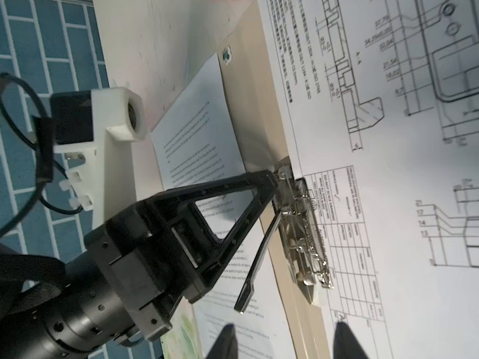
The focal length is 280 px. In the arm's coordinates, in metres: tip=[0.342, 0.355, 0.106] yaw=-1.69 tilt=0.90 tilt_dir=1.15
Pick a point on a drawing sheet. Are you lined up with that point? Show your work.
Drawing sheet: at (473, 40)
Going straight down, the gripper lands at: (404, 251)
Offset right in the image ≈ 0.018 m
Offset up in the image ≈ 0.094 m
Image right, in the arm's axes = (cos(yaw), sin(yaw)) = (cos(-1.69), sin(-1.69)) = (-0.119, -0.993)
Image up, in the arm's axes = (-sin(yaw), cos(yaw)) = (0.993, -0.119)
Move = offset right * image right + offset up * image up = 0.018 * (-0.119, -0.993) + 0.094 * (0.993, -0.119) = (0.091, -0.029) m
New position = tip + move = (0.342, 0.355) + (0.091, -0.029) = (0.433, 0.326) m
Length of the move = sqrt(0.091^2 + (-0.029)^2) = 0.096 m
Lined up (within 0.02 m)? 0.096 >= 0.02, so no
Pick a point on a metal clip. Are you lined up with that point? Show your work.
Metal clip: at (301, 237)
Going straight down, the gripper lands at: (404, 251)
Offset right in the image ≈ -0.072 m
Offset up in the image ≈ -0.017 m (measured parallel to the ground, though from here the point appears above the landing spot)
Image right, in the arm's axes = (cos(yaw), sin(yaw)) = (cos(-1.69), sin(-1.69)) = (-0.119, -0.993)
Image up, in the arm's axes = (-sin(yaw), cos(yaw)) = (0.993, -0.119)
Move = offset right * image right + offset up * image up = -0.072 * (-0.119, -0.993) + (-0.017) * (0.993, -0.119) = (-0.008, 0.074) m
New position = tip + move = (0.342, 0.355) + (-0.008, 0.074) = (0.334, 0.429) m
Length of the move = sqrt((-0.008)^2 + 0.074^2) = 0.074 m
Lined up (within 0.02 m)? 0.074 >= 0.02, so no
